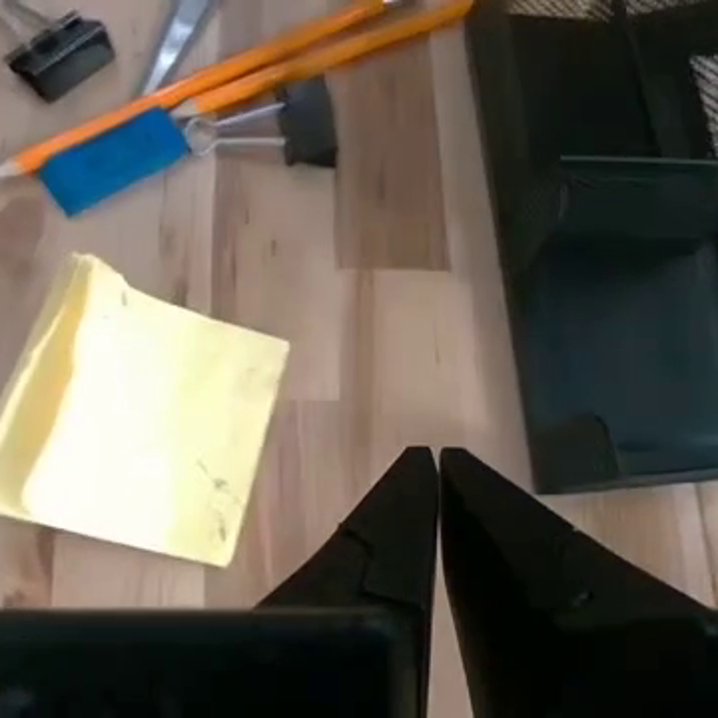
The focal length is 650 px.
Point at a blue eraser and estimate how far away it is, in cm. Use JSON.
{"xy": [98, 168], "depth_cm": 22.4}
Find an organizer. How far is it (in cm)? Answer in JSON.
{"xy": [665, 106], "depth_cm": 23.6}
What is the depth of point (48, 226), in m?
0.22
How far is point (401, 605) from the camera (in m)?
0.06
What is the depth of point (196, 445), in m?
0.20
